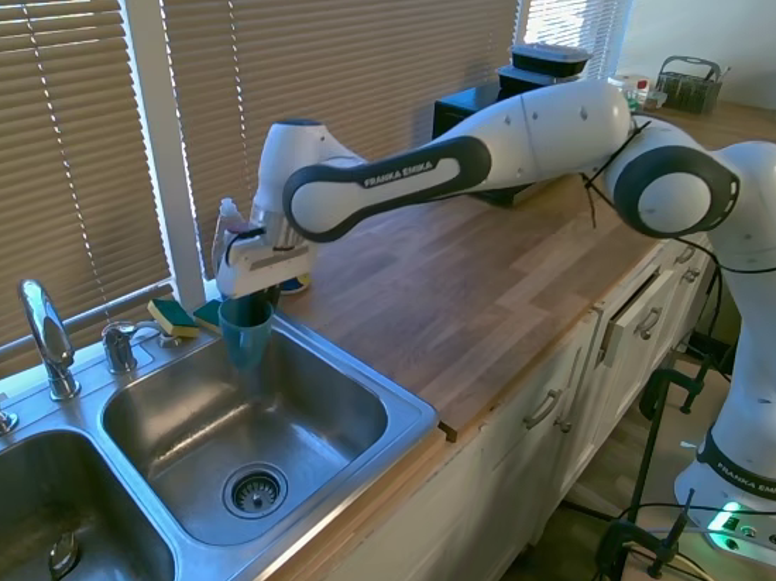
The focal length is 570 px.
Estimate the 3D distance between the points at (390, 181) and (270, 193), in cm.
20.2
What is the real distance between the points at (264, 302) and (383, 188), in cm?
31.3
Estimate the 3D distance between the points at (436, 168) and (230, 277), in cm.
32.6
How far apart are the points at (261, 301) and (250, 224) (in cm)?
12.7
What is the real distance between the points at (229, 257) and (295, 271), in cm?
15.5
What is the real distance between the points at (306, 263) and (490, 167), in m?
0.369
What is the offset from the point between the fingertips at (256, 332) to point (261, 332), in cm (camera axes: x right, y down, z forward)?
1.0, -0.1, -0.9
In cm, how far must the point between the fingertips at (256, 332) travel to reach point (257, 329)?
1.9
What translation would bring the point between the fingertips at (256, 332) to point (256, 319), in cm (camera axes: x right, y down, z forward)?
0.3, -2.4, -2.4
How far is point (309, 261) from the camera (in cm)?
94.7
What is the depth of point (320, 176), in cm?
70.1
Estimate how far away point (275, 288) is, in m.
0.910
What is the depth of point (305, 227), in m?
0.713
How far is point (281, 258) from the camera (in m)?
0.881
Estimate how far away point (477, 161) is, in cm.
66.7
